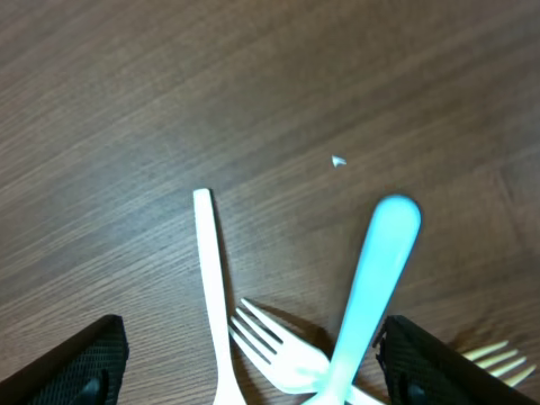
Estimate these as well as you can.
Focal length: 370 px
### can you tell me if the white fork at (295, 366) is down or up from the pale blue utensil at (393, 231) in the picture?
Down

### To get to the white fork at (295, 366) in this view, which way must the pale blue utensil at (393, 231) slide, left or right?
Left

### Would the fingertips end up short of the pale blue utensil at (393, 231) if the gripper moved forward exactly 0.04 m?
Yep

